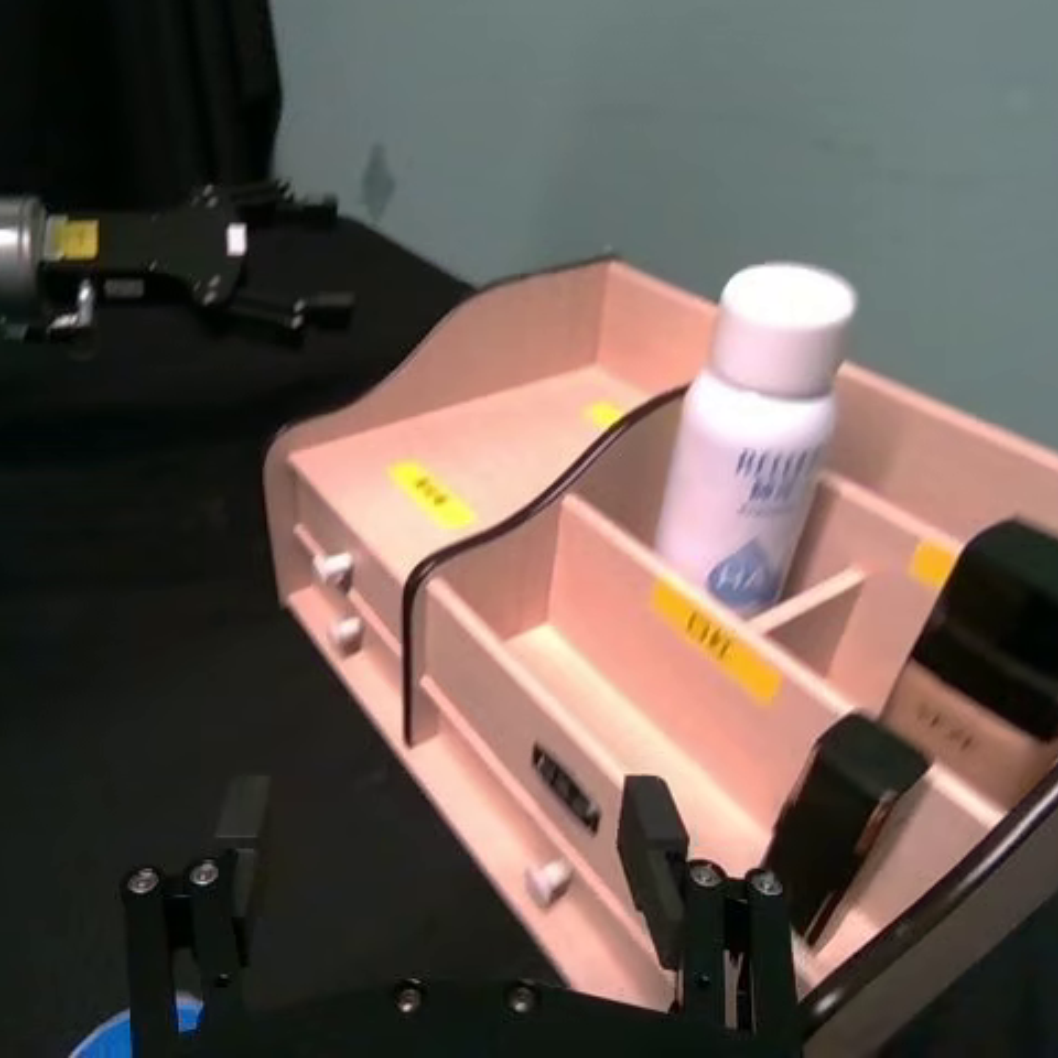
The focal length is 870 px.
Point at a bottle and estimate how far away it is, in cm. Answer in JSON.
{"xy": [757, 413], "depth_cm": 24.3}
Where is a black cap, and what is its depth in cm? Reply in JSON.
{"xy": [1021, 627], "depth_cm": 21.0}
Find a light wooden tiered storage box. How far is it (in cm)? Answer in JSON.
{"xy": [488, 490], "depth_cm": 35.1}
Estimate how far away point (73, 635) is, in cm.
40.4
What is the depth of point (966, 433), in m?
0.288
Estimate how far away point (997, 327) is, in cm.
39.9
